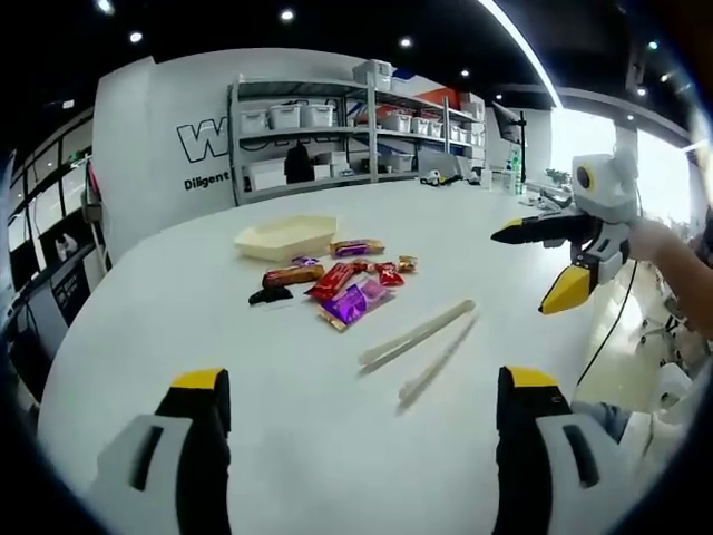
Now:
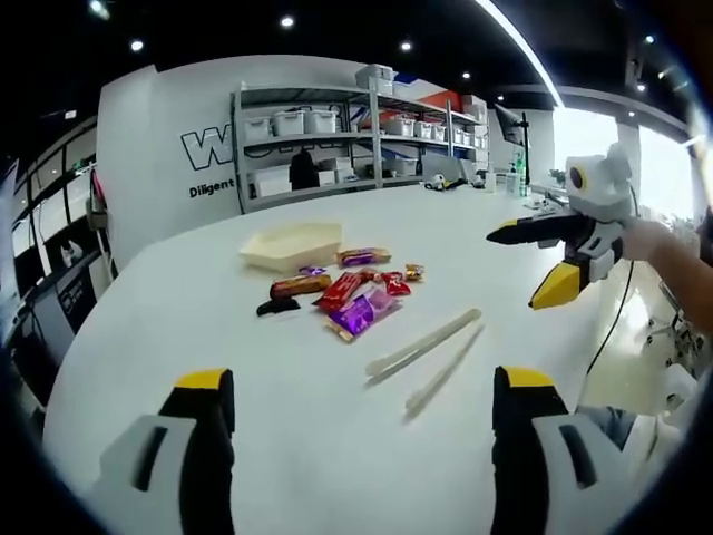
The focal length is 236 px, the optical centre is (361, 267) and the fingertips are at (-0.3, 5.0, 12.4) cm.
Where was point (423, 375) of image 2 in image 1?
[417, 365]
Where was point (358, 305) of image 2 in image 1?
[350, 295]
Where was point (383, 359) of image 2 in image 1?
[376, 348]
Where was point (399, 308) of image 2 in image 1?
[392, 298]
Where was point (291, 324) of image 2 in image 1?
[283, 314]
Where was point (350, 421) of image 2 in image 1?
[342, 411]
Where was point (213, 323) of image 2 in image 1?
[206, 314]
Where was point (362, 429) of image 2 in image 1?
[355, 419]
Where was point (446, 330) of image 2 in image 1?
[439, 321]
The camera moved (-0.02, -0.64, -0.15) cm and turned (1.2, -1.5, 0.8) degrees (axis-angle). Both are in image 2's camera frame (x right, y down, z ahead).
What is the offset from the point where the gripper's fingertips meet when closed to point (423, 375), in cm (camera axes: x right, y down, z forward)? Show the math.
In image 1: (417, 365)
Lens distortion: small
Corrected for the turn = (417, 365) rotated by (-1.2, 1.5, -0.8) degrees = (426, 371)
Disparity in y = 371 - 375 = -4 px, too small to triangulate
Depth by eye ~ 17.7 cm
Right of the camera ~ 5.2 cm
Down from the camera ~ 9.0 cm
From the fingertips = (right, down, depth) - fingertips = (5.2, 9.0, 17.7) - (-0.3, 5.0, 12.4) = (5.5, 4.0, 5.3) cm
Would the fingertips close on that exact spot? no
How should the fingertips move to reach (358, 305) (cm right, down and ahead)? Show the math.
In image 1: (350, 295)
Lens distortion: small
Corrected for the turn = (350, 295) rotated by (-1.2, 1.5, -0.8) degrees = (357, 300)
Disparity in y = 300 - 305 = -5 px, too small to triangulate
Depth by eye ~ 24.9 cm
Right of the camera = (x - centre x) * depth / focal length = (358 - 361) * 24.9 / 236 = -0.3 cm
Down from the camera = (y - centre y) * depth / focal length = (305 - 267) * 24.9 / 236 = 4.0 cm
From the fingertips = (right, down, depth) - fingertips = (-0.3, 4.0, 24.9) - (-0.3, 5.0, 12.4) = (0.0, -1.0, 12.5) cm
Would the fingertips close on that exact spot? no
